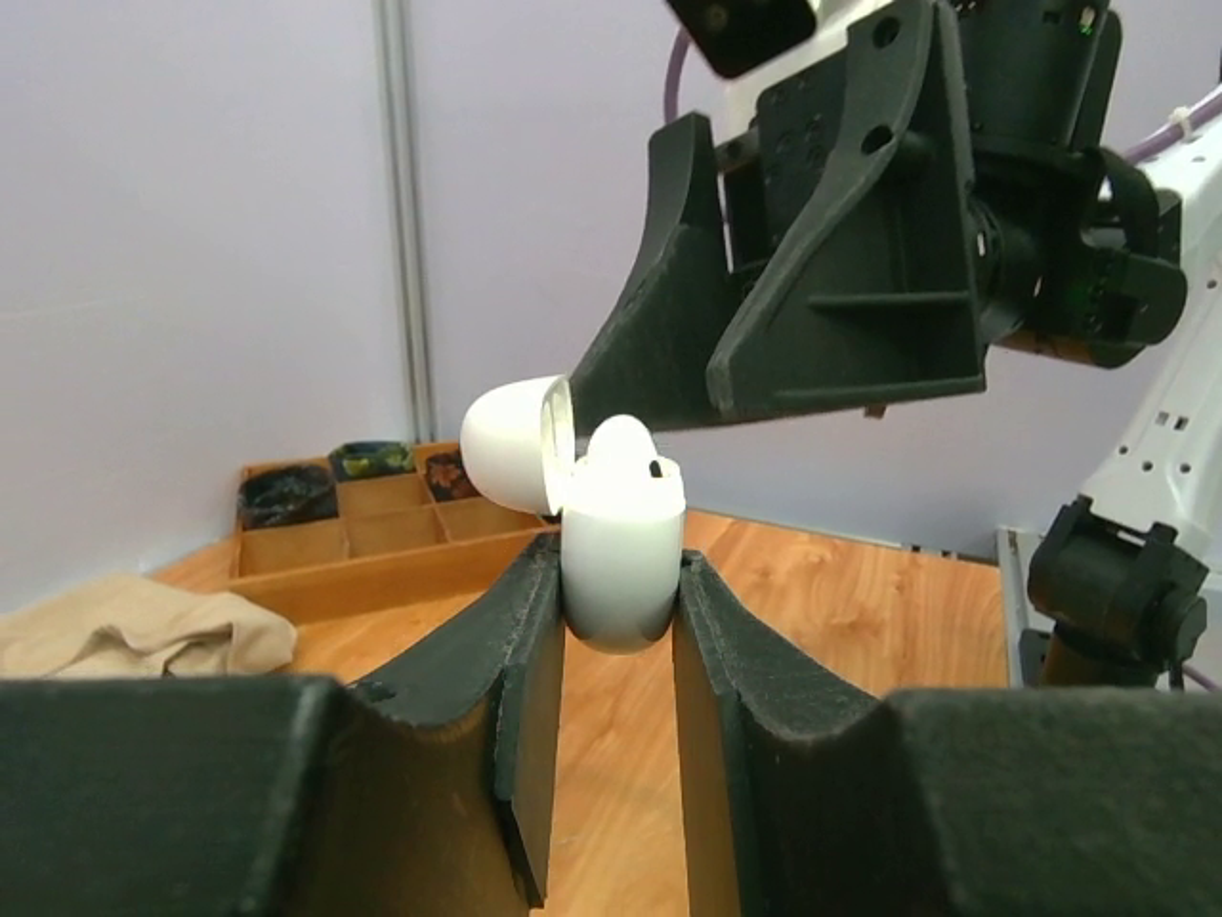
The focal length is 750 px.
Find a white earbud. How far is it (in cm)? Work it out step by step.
Pixel: (621, 497)
Opposite edges: (514, 384), (670, 615)
Size in the image = √((670 - 514)² + (615 - 384)²) = 279 px
Actual size ≈ 4.6 cm
Depth = focal length × actual size / size in the image = 750 × 4.6 / 279 = 12.4 cm
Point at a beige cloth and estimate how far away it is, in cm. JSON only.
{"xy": [121, 625], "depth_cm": 49.6}
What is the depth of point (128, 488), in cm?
67.1
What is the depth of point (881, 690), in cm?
53.4
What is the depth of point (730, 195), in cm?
25.0
